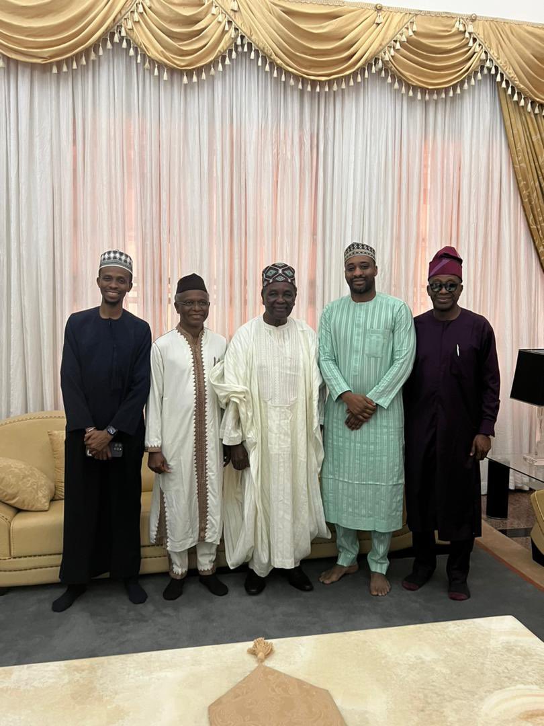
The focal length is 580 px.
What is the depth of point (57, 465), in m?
3.19
